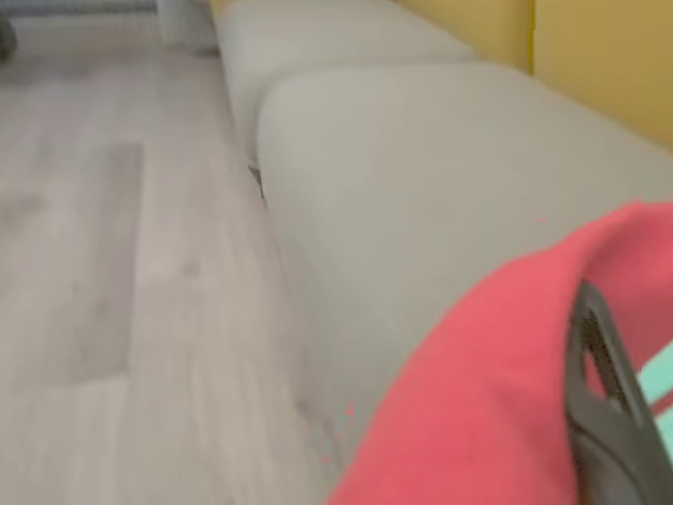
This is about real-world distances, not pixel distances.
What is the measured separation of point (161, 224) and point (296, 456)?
32.67 inches

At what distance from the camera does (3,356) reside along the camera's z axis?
4.495ft

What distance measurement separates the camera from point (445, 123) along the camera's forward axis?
3.778 feet

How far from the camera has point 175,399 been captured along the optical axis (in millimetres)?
1213

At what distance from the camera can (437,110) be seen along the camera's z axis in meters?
1.214

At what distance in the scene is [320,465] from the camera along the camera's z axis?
103.6 centimetres

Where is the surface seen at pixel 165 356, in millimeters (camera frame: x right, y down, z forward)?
(-253, 162, 1312)

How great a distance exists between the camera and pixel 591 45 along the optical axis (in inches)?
51.98

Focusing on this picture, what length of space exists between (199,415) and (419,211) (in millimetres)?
484

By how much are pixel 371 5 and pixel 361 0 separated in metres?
0.061

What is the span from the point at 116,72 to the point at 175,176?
116.4cm

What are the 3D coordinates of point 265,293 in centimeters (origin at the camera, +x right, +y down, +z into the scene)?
(-11.9, 7.4, 145.5)

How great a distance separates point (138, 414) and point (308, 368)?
0.236 m

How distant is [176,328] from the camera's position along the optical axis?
138.5cm

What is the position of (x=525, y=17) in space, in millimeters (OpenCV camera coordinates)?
(406, -518, 1593)

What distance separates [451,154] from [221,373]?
0.503 meters

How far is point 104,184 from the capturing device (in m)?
2.003

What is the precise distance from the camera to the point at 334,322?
860 mm
